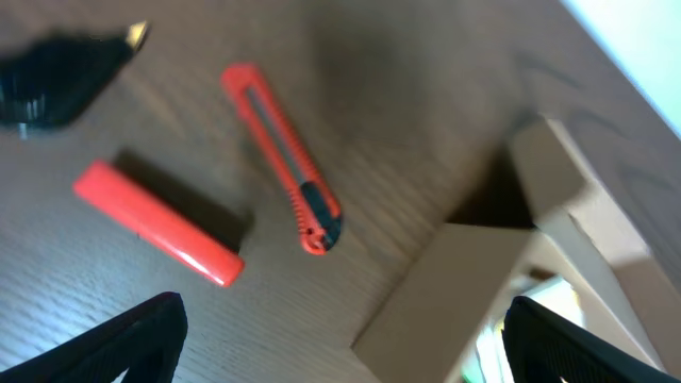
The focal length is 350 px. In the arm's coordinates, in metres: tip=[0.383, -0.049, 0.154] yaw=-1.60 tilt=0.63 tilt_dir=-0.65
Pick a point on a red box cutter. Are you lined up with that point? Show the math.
Red box cutter: at (313, 200)
Spot straight below the gripper: (251, 247)
Gap right in the picture ~ 0.042 m
Gap up in the picture ~ 0.034 m
Picture right, in the arm's axes = (cos(yaw), sin(yaw)) = (cos(-1.60), sin(-1.60)) = (-0.029, -1.000)
Picture up, in the arm's axes = (-sin(yaw), cos(yaw)) = (1.000, -0.029)
Move = gap right * picture right + gap up * picture up = 0.042 * (-0.029, -1.000) + 0.034 * (1.000, -0.029) = (0.033, -0.043) m
Goal = tip + move = (0.383, -0.049) + (0.033, -0.043) = (0.416, -0.092) m
Length of the move = sqrt(0.033**2 + (-0.043)**2) = 0.054 m
Lined up (within 0.02 m)? 0.054 >= 0.02, so no
